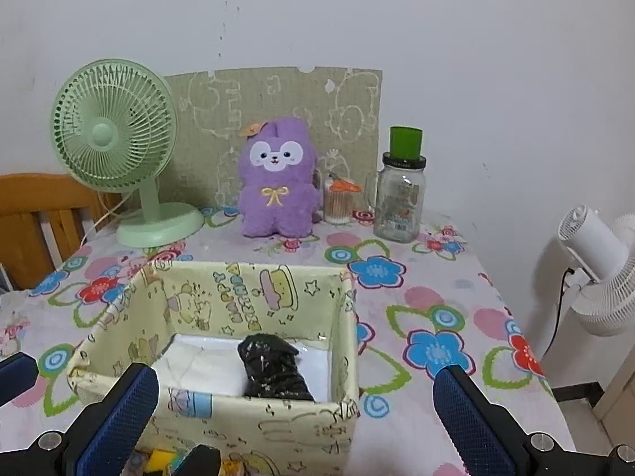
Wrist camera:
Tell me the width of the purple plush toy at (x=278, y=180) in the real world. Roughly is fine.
0.13 m.
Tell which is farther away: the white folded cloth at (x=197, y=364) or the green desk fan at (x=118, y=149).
The green desk fan.
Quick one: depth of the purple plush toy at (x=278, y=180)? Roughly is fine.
0.55 m.
